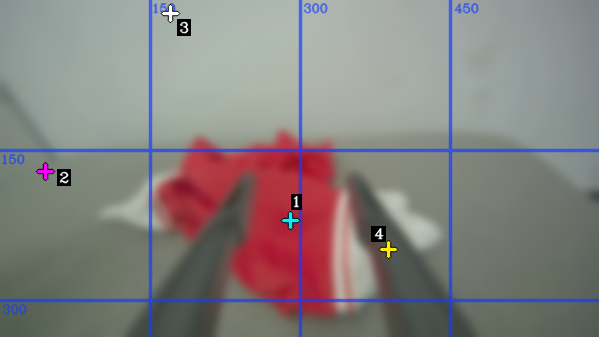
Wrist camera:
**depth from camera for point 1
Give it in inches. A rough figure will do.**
10 in.

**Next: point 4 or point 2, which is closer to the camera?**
Point 4.

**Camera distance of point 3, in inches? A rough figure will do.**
21 in.

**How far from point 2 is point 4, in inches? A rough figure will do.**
31 in.

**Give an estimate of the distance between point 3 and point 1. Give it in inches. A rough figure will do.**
24 in.

